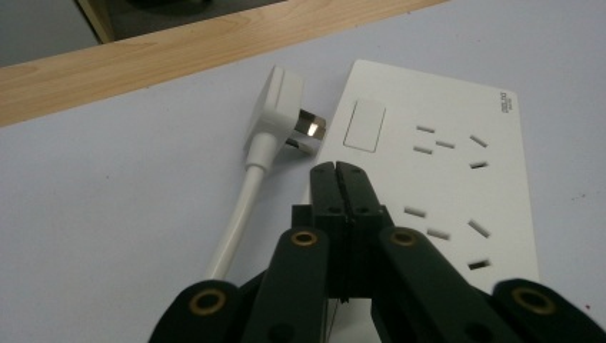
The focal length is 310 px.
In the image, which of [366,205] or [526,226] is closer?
[366,205]

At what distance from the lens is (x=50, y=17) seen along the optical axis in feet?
3.231

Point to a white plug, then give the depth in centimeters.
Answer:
(282, 107), 13.4 centimeters

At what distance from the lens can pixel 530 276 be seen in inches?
4.06

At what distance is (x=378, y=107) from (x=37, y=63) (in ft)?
0.843

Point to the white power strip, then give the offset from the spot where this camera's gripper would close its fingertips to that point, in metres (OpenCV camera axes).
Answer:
(458, 172), offset (0.054, -0.007, 0.013)

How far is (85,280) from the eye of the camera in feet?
0.405

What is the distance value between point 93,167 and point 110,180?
1.4 centimetres

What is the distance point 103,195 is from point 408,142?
0.143m

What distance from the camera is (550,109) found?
18.4 centimetres

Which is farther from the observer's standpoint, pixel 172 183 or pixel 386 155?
pixel 172 183

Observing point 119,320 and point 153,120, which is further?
point 153,120

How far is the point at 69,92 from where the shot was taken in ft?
0.708

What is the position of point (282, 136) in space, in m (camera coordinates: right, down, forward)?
(-0.009, -0.016, 0.138)

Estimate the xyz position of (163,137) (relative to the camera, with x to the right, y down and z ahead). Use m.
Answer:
(-0.075, -0.018, 0.167)

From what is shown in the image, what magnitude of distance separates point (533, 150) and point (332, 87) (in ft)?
0.383

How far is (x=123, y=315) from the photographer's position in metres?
0.116

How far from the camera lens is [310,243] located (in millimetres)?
68

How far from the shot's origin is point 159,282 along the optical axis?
12.4cm
